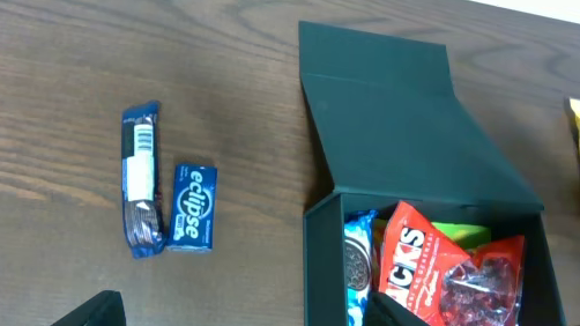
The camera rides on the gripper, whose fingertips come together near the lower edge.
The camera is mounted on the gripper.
* **fingertips to the box at pixel (406, 149) (inches):** 12
